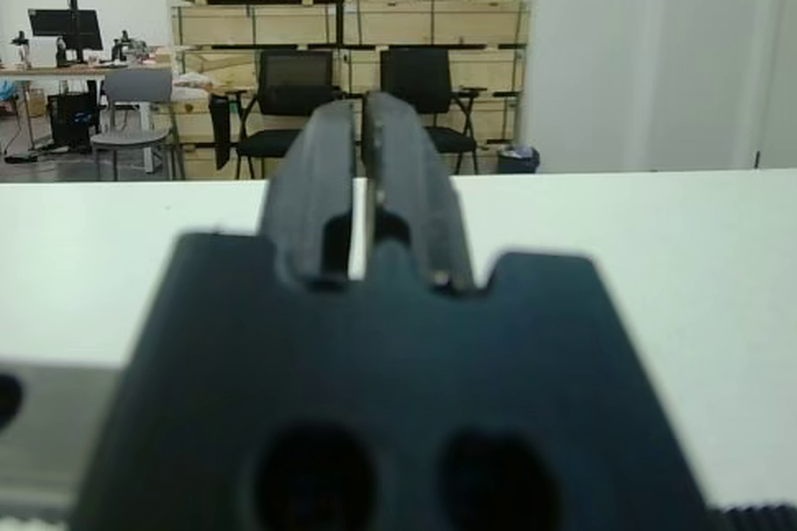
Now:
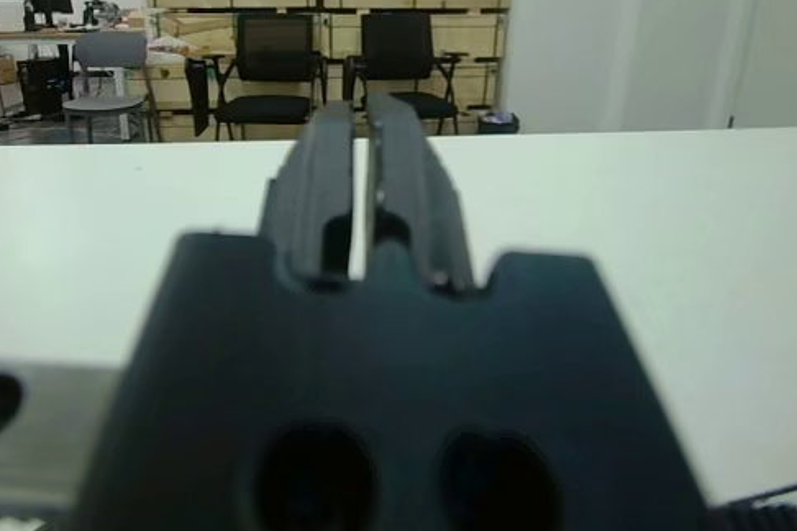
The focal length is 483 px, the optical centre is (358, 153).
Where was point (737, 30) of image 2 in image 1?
[759, 65]
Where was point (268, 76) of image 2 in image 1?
[288, 110]
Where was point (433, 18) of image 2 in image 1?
[451, 54]
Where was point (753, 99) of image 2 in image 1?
[779, 134]
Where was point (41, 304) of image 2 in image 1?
[75, 342]
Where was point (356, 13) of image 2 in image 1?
[375, 50]
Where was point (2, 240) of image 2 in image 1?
[37, 277]
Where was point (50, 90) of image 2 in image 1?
[77, 124]
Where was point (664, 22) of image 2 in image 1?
[685, 57]
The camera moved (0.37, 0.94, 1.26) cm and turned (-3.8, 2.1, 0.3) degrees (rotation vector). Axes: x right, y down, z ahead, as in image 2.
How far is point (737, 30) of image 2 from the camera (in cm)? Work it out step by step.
Same point in image 1: (759, 65)
Lens distortion: small
Without the rotation = (759, 65) rotated by (3.8, -2.1, -0.3) degrees = (735, 32)
Shift in x = 735 − 737 = -2 px, too small to triangulate
Estimated depth ≈ 231.3 cm
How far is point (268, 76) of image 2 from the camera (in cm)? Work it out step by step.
Same point in image 1: (288, 110)
Lens distortion: small
Without the rotation = (288, 110) rotated by (3.8, -2.1, -0.3) degrees = (269, 78)
Shift in y = 78 − 76 = 2 px, too small to triangulate
Estimated depth ≈ 287.2 cm
